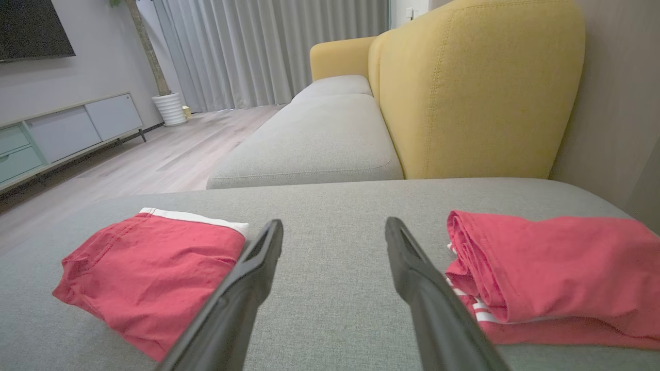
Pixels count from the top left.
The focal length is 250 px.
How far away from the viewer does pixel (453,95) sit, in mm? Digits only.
497
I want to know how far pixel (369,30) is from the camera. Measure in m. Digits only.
3.210
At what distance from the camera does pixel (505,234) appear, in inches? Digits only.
9.7
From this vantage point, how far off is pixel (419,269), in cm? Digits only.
8.2
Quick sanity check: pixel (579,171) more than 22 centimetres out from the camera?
yes
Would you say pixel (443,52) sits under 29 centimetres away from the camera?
no
